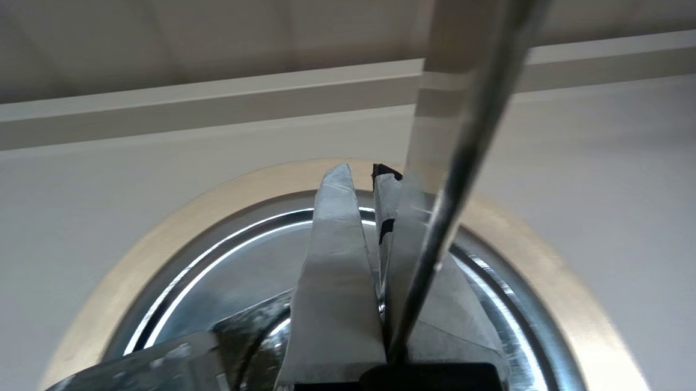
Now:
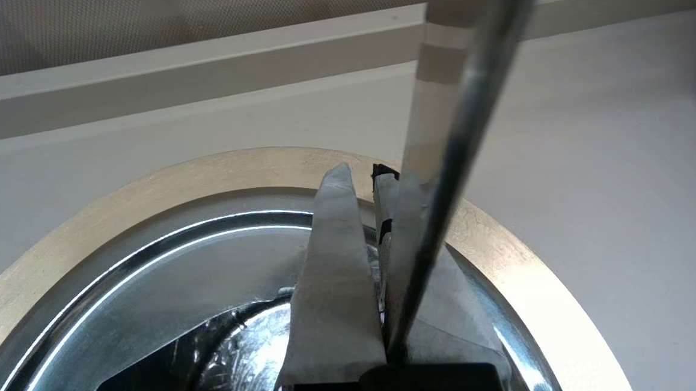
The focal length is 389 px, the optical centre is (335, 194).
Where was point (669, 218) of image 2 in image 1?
[695, 249]
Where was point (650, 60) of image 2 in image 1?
[688, 111]
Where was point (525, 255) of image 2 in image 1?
[560, 265]
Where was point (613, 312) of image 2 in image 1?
[636, 321]
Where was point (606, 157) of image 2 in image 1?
[640, 191]
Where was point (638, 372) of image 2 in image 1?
[655, 374]
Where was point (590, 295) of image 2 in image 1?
[616, 305]
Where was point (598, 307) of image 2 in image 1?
[622, 316]
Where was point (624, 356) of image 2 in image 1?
[643, 359]
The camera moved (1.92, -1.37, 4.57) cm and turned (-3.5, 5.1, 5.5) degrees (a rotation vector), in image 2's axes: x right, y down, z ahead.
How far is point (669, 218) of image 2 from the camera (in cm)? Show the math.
Match in image 1: (695, 249)
Lens distortion: small
Without the rotation = (695, 249) rotated by (3.5, -5.1, -5.5) degrees = (636, 191)
Shift in x = 636 - 669 = -33 px
Pixels from centre = 636 - 335 = 301 px
Depth = (focal length * move right - pixels from centre * move ahead) / shift = (389 * 1.92 - 301 * 4.57) / (-33) = (746.88 - 1375.57) / (-33) = -628.69 / (-33) = 19.1 cm
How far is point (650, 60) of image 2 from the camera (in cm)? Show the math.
Match in image 1: (688, 111)
Lens distortion: small
Without the rotation = (688, 111) rotated by (3.5, -5.1, -5.5) degrees = (625, 62)
Shift in x = 625 - 650 = -25 px
Pixels from centre = 625 - 335 = 290 px
Depth = (focal length * move right - pixels from centre * move ahead) / shift = (389 * 1.92 - 290 * 4.57) / (-25) = (746.88 - 1325.3) / (-25) = -578.42 / (-25) = 23.1 cm
